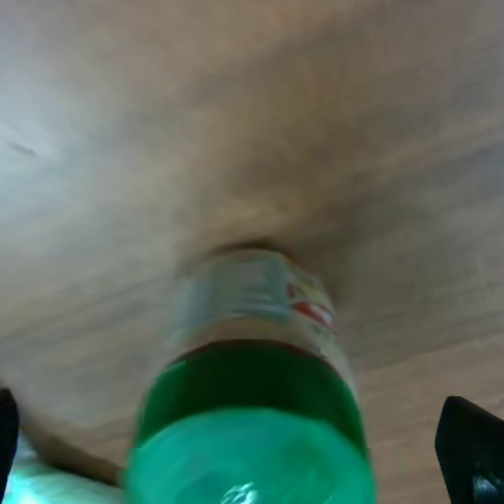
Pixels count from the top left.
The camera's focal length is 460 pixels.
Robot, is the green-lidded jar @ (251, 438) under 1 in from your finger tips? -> yes
